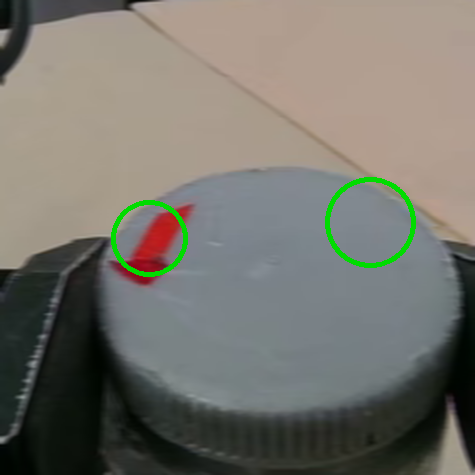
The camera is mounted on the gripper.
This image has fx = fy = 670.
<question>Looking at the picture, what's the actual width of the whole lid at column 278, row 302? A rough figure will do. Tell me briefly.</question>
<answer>Looks like 4 centimeters.</answer>
